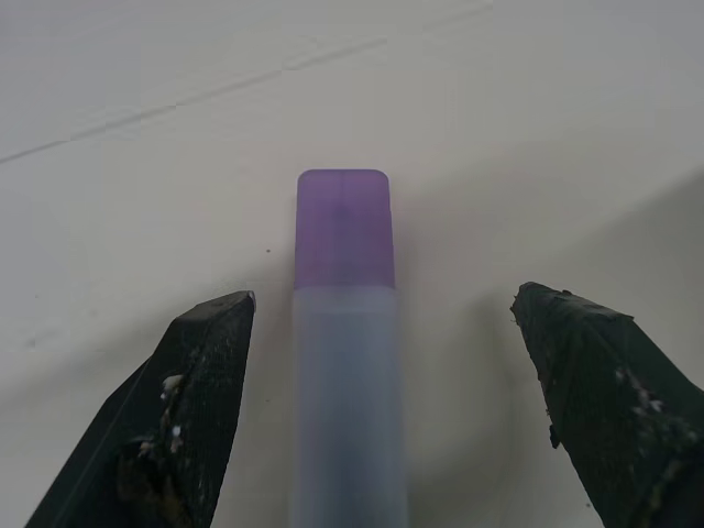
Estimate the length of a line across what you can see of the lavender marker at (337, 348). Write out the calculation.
Physical size ≈ 2.4 cm
Edge pixels: (294, 348), (397, 348)
Size in pixels = 397 - 294 = 103 px
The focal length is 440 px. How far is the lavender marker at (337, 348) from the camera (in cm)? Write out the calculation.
Distance from the camera = focal length · physical size / size in pixels = 440 · 2.4 / 103 = 10.3 cm
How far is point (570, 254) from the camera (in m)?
0.126
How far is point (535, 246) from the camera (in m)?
0.127
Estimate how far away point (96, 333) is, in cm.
11.7
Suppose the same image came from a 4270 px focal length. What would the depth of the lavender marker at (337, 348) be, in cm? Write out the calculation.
Distance from the camera = focal length · physical size / size in pixels = 4270 · 2.4 / 103 = 99.5 cm
